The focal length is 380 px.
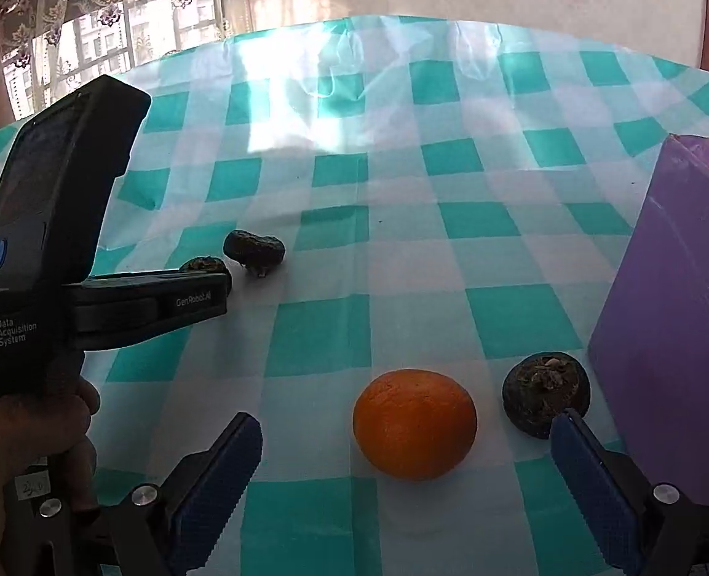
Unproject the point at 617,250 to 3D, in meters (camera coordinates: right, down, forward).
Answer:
(0.197, -0.032, 0.238)

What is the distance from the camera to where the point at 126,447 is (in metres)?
0.160

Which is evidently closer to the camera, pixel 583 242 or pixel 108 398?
pixel 108 398

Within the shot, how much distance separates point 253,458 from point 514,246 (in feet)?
0.727

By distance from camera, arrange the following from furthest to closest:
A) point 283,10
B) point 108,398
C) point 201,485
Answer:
point 283,10, point 108,398, point 201,485

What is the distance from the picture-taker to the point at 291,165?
15.33 inches

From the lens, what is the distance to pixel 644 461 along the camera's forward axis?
10.6cm

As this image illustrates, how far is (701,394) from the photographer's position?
2.96 inches

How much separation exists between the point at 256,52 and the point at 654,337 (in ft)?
1.566

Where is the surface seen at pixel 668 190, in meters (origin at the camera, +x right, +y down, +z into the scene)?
(0.109, -0.038, 0.097)

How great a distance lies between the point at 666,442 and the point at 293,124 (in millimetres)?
440

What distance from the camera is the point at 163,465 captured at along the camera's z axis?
0.152 meters

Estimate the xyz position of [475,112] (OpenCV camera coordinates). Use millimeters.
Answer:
(130, -202, 383)

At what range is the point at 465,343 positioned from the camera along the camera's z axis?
188 millimetres

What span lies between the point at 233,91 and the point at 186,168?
11.0 cm

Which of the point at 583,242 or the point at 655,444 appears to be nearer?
the point at 655,444

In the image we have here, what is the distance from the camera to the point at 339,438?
15.4cm

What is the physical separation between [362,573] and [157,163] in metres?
0.444

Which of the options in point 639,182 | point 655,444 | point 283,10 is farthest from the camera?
point 283,10

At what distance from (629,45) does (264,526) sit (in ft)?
2.727

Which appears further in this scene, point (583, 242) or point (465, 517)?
point (583, 242)

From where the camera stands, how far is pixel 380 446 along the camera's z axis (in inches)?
4.73

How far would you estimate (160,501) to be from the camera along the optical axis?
0.065 metres
